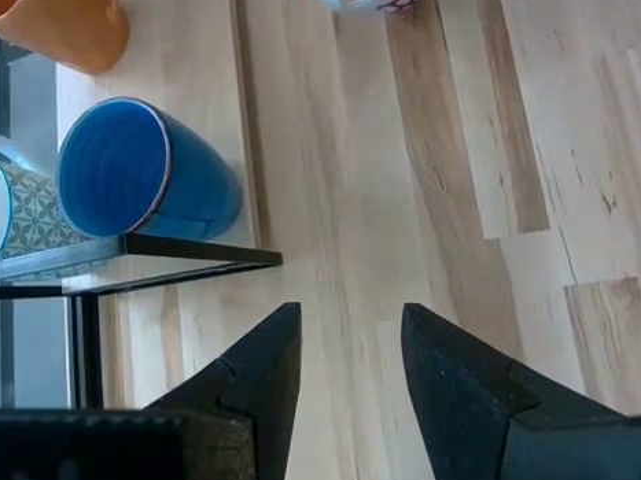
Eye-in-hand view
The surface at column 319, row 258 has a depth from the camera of 36.1 cm.
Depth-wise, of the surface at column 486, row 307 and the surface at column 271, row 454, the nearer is the surface at column 271, row 454.
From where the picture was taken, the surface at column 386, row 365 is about 33.2 cm away.
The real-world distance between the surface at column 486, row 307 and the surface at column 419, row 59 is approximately 19.9 cm.
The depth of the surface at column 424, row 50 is 35.3 cm.
